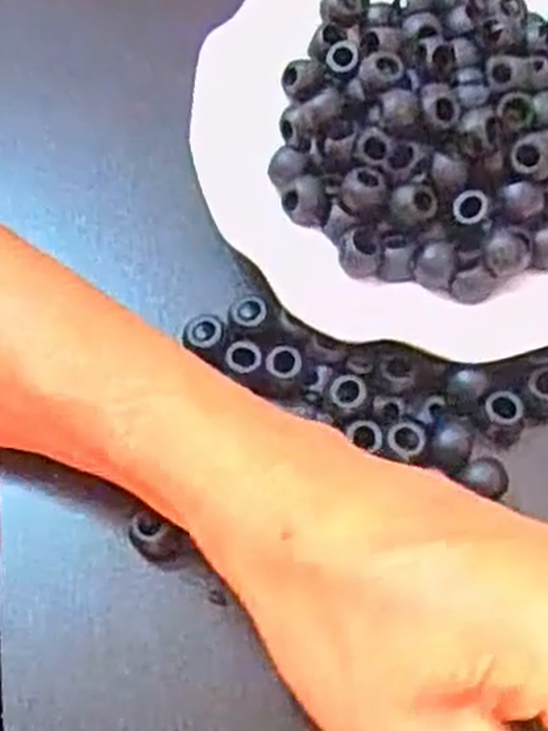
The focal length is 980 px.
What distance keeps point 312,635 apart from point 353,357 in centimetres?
12.6

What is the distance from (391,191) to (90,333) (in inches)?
4.30

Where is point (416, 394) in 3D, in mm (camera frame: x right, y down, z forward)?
(46, 9, 312)

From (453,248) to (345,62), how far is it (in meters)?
0.085

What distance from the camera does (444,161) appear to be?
31.6 cm

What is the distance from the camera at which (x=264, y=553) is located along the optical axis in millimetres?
217

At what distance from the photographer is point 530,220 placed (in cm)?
31.9

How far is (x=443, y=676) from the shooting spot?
19.1 centimetres

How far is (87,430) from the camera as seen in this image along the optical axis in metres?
0.264

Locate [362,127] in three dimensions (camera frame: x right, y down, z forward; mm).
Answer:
(30, -80, 327)

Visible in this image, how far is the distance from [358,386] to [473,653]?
5.18 inches

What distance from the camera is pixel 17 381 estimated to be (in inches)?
10.77

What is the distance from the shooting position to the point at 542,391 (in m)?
0.309

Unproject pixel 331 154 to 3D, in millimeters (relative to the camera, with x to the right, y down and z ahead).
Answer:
(20, -72, 333)

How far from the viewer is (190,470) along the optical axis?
239 millimetres

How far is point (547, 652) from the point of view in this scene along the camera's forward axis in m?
0.185

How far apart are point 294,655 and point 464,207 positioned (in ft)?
0.546

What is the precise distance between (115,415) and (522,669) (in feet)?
0.398
